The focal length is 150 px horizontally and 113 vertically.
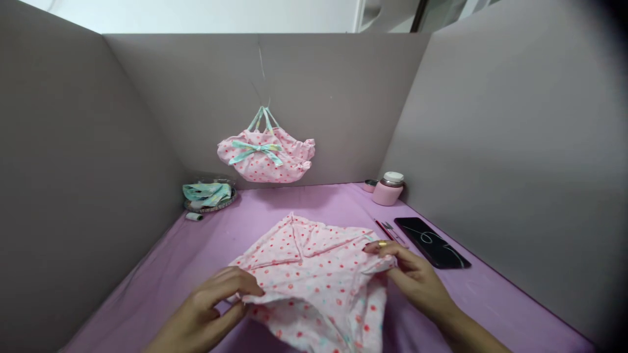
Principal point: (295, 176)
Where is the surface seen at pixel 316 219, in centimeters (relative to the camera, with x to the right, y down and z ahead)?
(6.9, 18.4, 49.5)

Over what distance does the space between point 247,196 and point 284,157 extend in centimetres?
30.9

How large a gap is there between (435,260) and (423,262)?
238mm

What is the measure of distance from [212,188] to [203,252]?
0.255 metres

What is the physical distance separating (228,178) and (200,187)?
0.108 meters

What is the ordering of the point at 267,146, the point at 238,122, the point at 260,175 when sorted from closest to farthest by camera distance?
the point at 267,146 < the point at 260,175 < the point at 238,122

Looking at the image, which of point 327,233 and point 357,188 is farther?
point 357,188

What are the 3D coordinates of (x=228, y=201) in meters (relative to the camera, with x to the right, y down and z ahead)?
(-0.239, 0.118, 0.541)

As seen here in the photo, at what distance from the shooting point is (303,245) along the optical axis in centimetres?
38.2

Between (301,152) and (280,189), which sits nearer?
(301,152)

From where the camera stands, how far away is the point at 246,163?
453 millimetres

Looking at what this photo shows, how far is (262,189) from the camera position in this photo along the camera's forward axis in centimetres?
68.5

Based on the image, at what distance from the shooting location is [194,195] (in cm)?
53.8

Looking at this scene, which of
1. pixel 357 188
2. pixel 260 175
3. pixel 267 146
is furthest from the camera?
pixel 357 188

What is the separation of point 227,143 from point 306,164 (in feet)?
0.810

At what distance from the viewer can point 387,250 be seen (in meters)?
0.221

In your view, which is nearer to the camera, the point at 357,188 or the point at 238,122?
the point at 238,122

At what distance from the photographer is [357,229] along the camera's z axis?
0.381m

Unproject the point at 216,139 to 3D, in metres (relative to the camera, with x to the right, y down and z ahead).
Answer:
(-0.299, -0.190, 0.581)

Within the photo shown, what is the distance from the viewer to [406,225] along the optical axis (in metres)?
0.451

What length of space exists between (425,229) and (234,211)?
0.590 m

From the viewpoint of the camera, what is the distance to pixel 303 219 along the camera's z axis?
0.451 m

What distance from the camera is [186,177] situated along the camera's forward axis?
1.890ft
